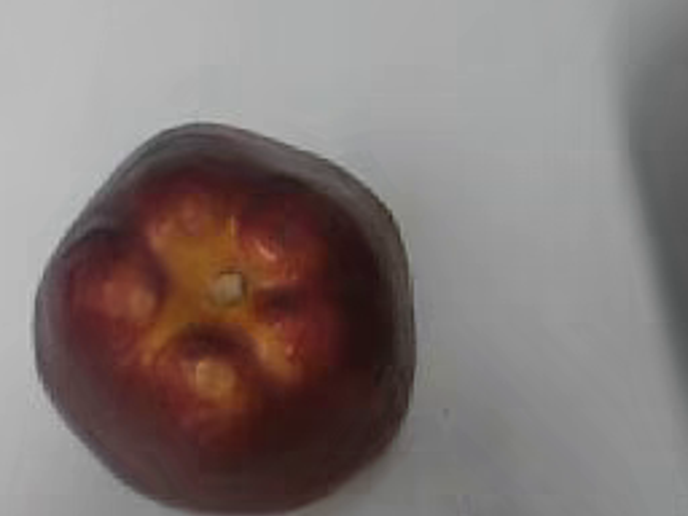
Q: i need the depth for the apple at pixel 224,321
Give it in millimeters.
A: Approx. 226 millimeters.
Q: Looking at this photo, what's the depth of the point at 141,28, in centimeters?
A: Approx. 30.8 centimeters.
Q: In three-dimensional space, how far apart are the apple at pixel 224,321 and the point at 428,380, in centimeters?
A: Approx. 9.3 centimeters.
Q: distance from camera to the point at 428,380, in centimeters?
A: Approx. 30.8 centimeters.
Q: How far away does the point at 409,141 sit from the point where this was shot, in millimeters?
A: Approx. 315 millimeters.
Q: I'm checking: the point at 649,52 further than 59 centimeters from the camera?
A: No.
